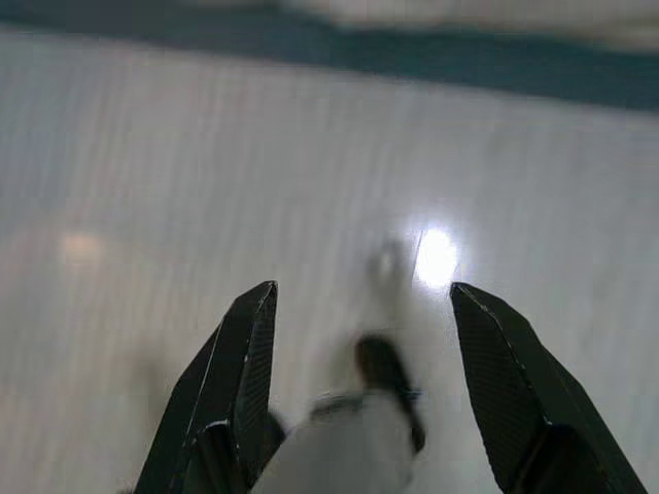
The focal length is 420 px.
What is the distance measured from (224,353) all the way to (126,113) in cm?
81.3

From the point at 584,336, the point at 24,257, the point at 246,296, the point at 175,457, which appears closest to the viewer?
the point at 175,457

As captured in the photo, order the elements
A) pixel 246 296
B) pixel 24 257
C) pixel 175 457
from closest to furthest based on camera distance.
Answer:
pixel 175 457
pixel 246 296
pixel 24 257

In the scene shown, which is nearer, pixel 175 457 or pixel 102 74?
pixel 175 457

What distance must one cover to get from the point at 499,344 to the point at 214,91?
28.87 inches

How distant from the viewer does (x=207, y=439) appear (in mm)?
68

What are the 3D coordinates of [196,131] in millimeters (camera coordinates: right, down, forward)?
(-229, -187, 713)

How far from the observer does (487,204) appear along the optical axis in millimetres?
585

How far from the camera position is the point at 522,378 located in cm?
7.5

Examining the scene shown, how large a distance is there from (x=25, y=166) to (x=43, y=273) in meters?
0.215

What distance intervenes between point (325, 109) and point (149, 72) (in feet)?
1.175

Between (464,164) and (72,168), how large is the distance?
699 mm

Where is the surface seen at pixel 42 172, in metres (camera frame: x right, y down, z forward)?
(-0.548, -0.130, 0.791)

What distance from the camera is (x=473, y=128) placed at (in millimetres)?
600

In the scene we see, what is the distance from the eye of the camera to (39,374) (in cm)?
75.8

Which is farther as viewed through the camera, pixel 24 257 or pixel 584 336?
pixel 24 257

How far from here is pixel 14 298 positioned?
0.775 meters

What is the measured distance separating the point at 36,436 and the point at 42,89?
2.142 ft

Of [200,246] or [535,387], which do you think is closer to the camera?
[535,387]

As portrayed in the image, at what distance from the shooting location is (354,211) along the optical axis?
24.72 inches

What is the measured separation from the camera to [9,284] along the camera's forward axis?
780 millimetres

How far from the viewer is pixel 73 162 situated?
0.779m

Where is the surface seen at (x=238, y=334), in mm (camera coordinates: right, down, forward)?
(-19, 19, 85)
